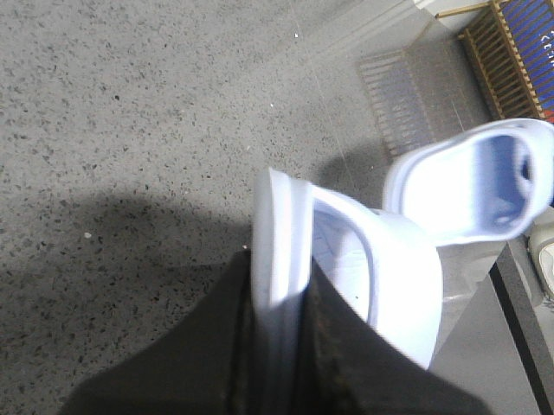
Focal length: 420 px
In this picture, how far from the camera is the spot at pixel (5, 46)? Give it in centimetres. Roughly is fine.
around 20cm

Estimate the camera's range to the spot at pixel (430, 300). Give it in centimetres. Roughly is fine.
around 19cm

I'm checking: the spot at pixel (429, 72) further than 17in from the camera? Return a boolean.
true

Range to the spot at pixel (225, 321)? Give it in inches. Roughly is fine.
around 3in

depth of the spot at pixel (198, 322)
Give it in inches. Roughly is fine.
around 3in

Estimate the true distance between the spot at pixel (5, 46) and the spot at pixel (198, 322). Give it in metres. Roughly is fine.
around 0.19m

